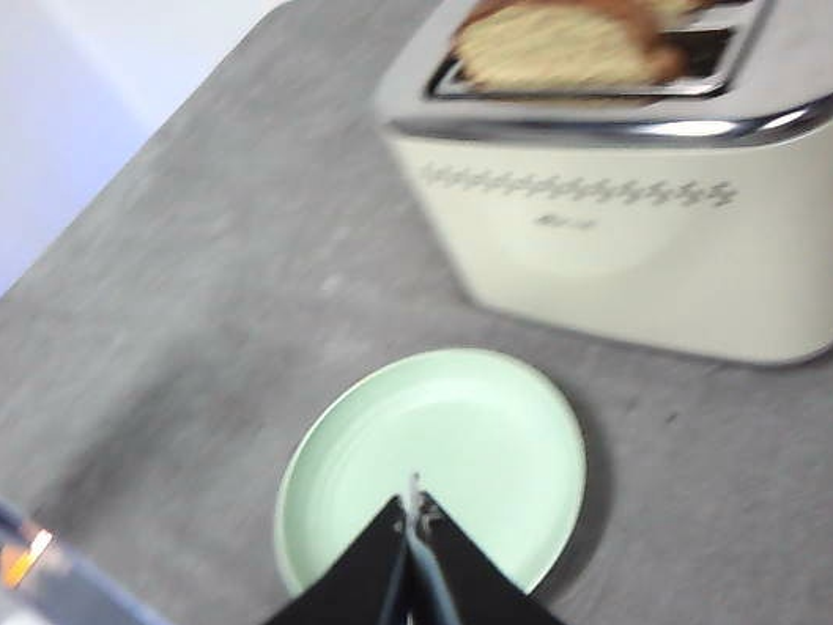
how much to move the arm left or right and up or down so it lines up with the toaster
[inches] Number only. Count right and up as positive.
5.3, 1.0
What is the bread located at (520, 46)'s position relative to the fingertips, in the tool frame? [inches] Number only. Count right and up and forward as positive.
2.1, 3.8, 10.7
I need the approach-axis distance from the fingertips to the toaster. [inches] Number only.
8.2
